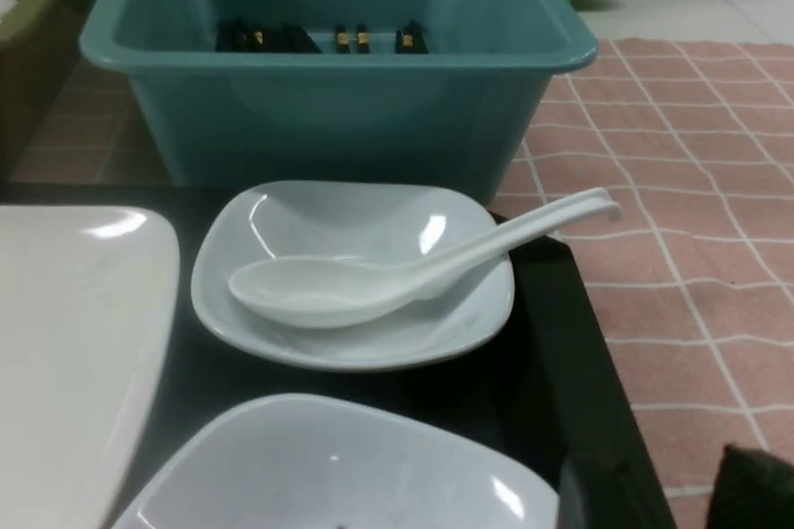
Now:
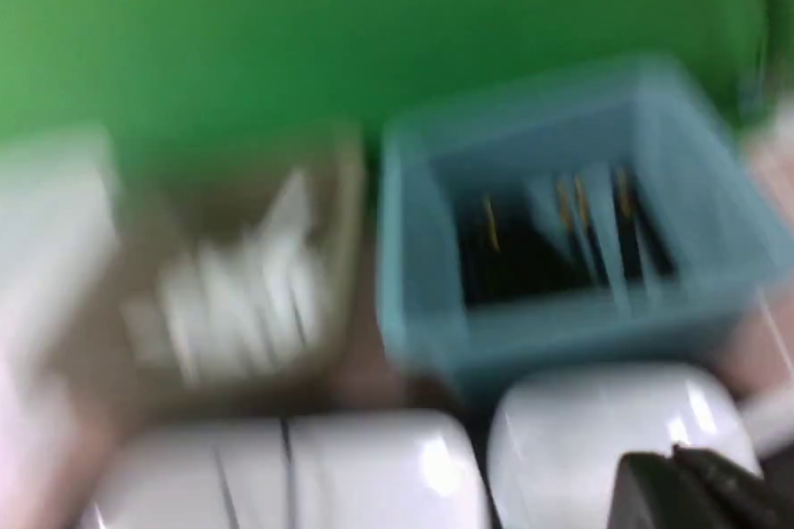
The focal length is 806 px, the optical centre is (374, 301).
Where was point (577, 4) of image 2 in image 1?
out of view
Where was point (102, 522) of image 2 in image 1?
out of view
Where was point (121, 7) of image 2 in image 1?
out of view
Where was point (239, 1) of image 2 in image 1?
out of view
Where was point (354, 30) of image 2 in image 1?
out of view
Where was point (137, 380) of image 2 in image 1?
out of view
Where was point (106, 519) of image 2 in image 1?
out of view
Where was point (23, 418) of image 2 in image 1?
out of view
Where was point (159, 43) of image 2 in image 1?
out of view
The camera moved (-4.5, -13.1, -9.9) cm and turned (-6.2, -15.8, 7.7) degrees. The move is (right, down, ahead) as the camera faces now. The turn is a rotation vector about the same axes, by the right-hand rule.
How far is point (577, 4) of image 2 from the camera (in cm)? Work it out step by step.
Same point in image 1: out of view, so can't triangulate
Estimated depth ≈ 57.4 cm
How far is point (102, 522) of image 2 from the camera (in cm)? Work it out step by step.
Same point in image 1: out of view, so can't triangulate
Estimated depth ≈ 46.0 cm
